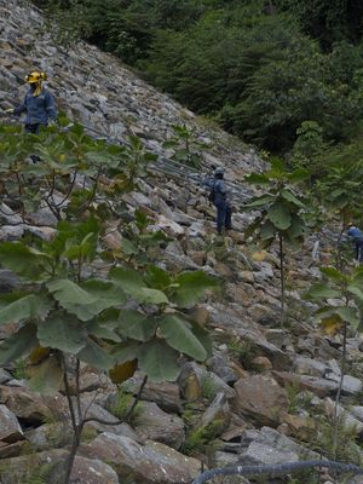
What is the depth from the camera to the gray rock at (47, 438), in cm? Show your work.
Edges: (28, 439), (71, 433)
Real size across the line of sight ≈ 24.5 cm
Apparent size = √((71 − 28)² + (439 − 433)²) = 43 px
Focal length ≈ 810 px
Depth = focal length × real size ÷ apparent size = 810 × 24.5 ÷ 43 = 461.5 cm
